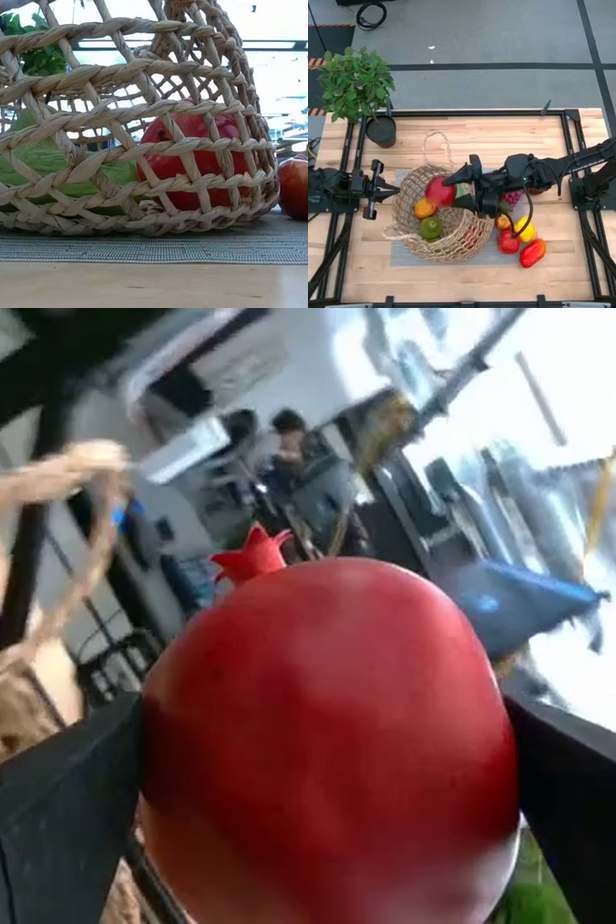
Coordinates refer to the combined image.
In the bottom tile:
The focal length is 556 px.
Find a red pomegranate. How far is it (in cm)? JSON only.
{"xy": [325, 736], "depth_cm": 8.4}
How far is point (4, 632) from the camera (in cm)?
51.3
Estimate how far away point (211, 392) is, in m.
4.630
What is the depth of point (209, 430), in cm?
286.5
